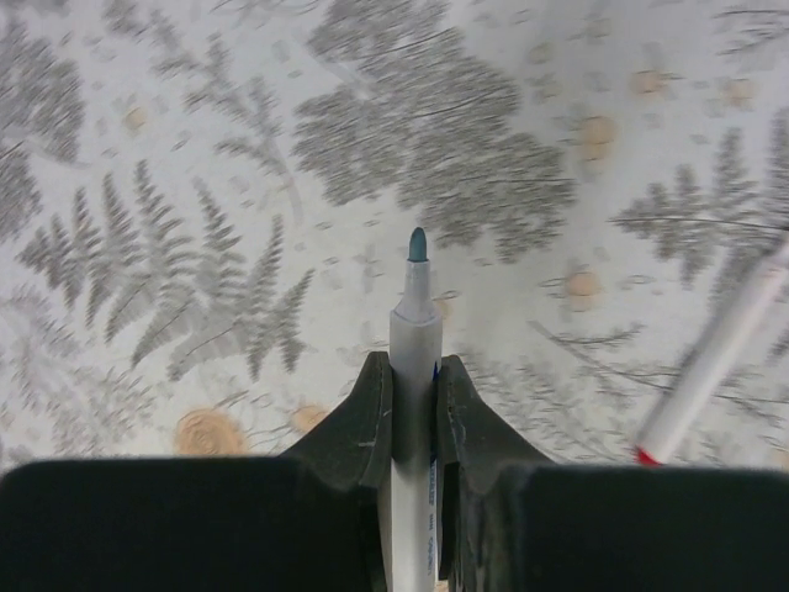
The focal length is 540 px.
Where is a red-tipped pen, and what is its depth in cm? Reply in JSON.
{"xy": [714, 358], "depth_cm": 20.9}
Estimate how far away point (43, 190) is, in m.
0.26
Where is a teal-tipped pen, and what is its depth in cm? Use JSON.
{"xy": [414, 333], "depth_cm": 12.8}
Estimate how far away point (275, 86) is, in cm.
22.7
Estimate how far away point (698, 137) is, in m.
0.20
